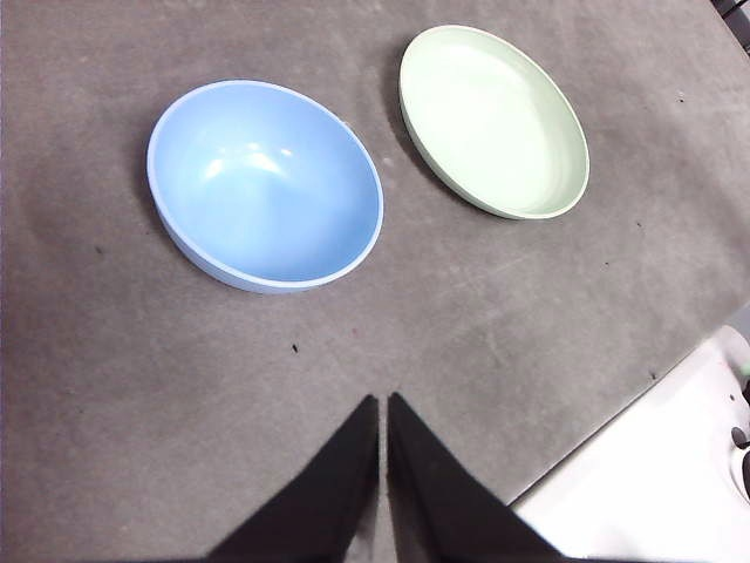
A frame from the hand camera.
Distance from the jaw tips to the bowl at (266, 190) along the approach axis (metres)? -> Approx. 0.246 m.
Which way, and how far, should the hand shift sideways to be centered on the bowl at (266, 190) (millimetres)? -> That's 79 mm left.
